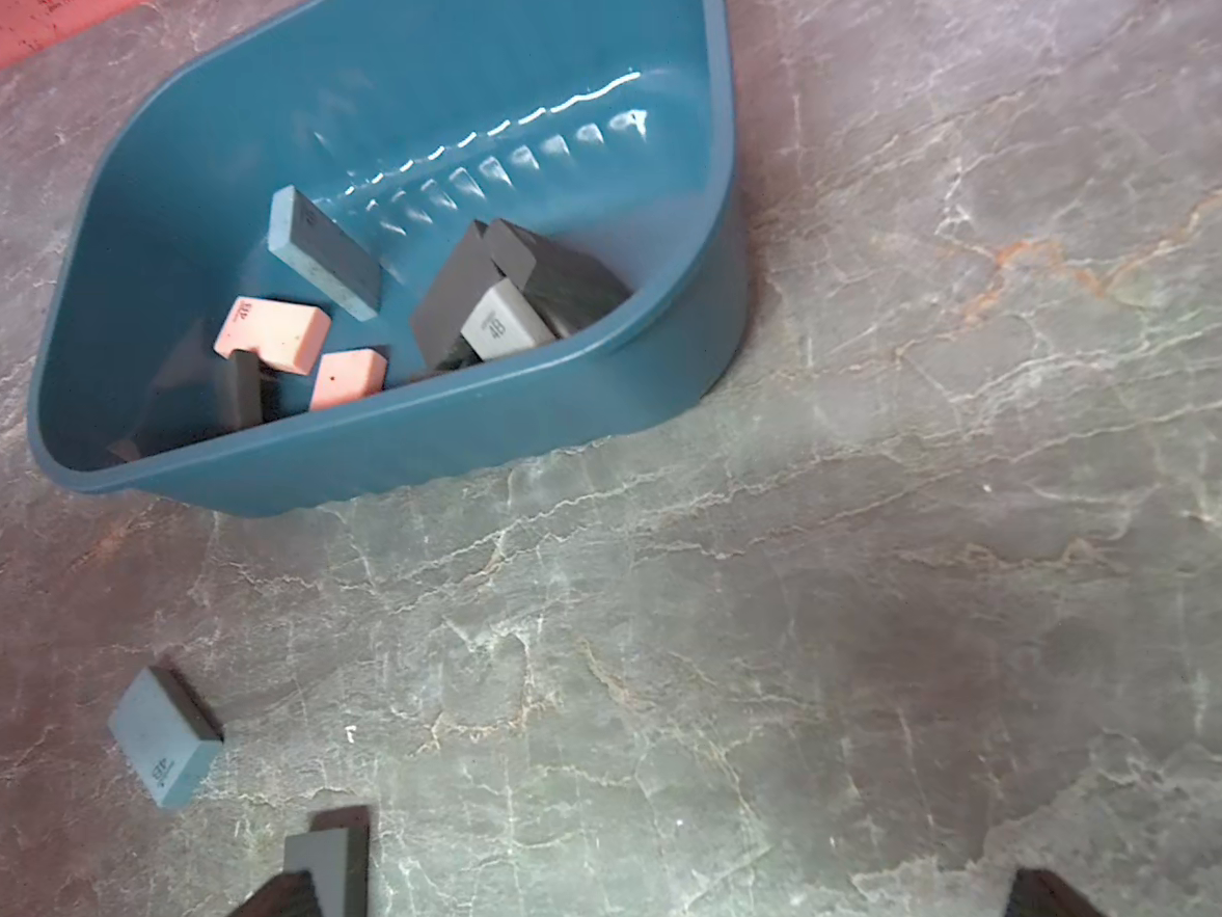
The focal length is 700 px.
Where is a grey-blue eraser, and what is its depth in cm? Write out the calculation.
Pixel: (163, 730)
Edges: (130, 762), (200, 709)
Size in pixels = √((200 - 130)² + (762 - 709)²) = 88 px
Physical size ≈ 3.0 cm
Depth = focal length × physical size / size in pixels = 700 × 3.0 / 88 = 23.9 cm
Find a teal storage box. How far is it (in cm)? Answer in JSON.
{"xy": [509, 77], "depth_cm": 26.6}
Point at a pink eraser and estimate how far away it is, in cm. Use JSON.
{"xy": [267, 328], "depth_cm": 28.4}
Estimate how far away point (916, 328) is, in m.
0.203
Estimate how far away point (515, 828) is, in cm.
20.1
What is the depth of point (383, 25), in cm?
25.0
